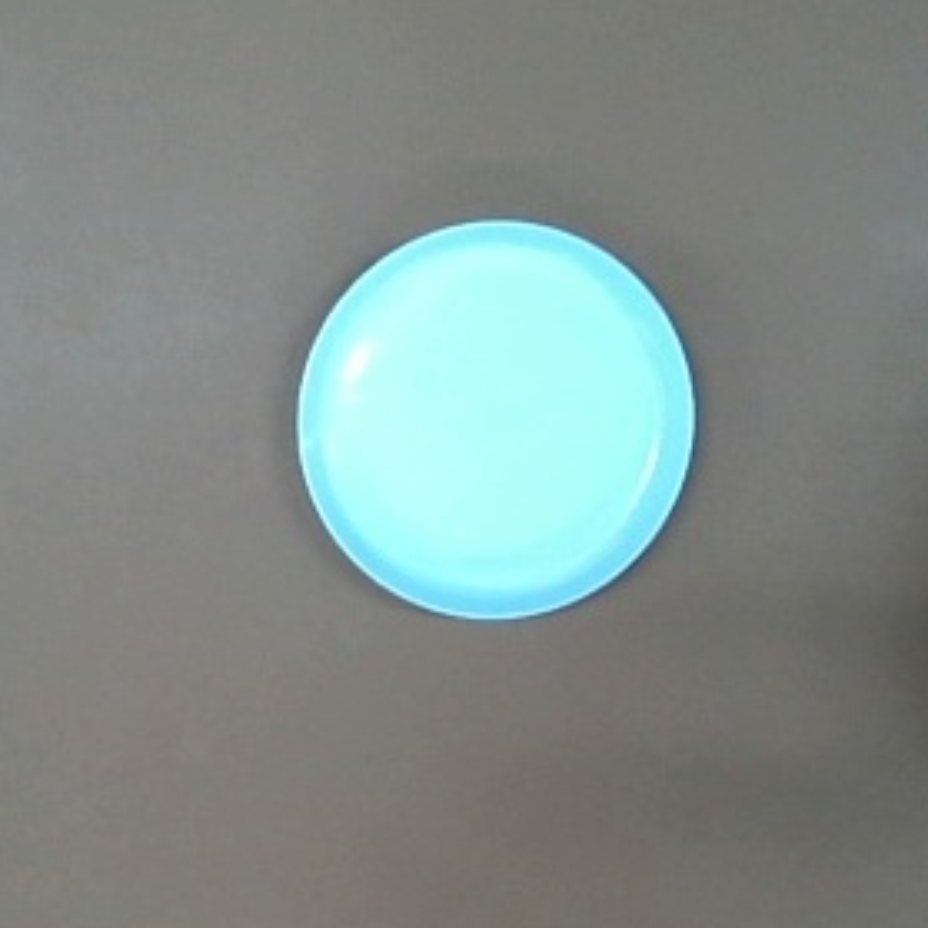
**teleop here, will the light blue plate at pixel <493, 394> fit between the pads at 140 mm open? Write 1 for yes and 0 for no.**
0

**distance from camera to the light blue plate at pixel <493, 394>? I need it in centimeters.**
61.6 cm.

